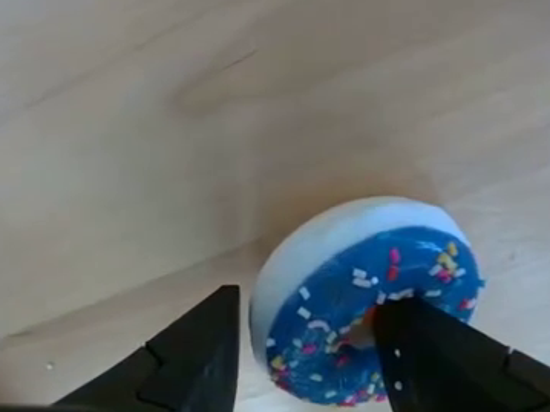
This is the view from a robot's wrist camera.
The spot at pixel [80, 308] from the small blue donut at [373, 314], distance, in centimetres? Roughly is fine. Number only.
8
Who's closer to the camera, the spot at pixel [75, 6] or the spot at pixel [80, 308]?
spot at pixel [75, 6]
How far does the camera sit from the small blue donut at [373, 314], in centimetres? Roughly is fine. Number only.
10
Quick one: depth of the spot at pixel [62, 89], in centimetres? Roughly is fine. Number only.
10
What's the distance to the spot at pixel [543, 215] from the camera position, in centimetres? Roughly is fine. Number only.
12
Check whether the distance from the camera to the spot at pixel [474, 198] exceeds 5cm.
yes
Report the depth value at the spot at pixel [383, 215]. [centimetres] Roughly is fine. Number only.
9
Please determine how far apart the spot at pixel [543, 215] and the spot at pixel [75, 6] are. [centimetres] Roughly is fine. Number only.
11
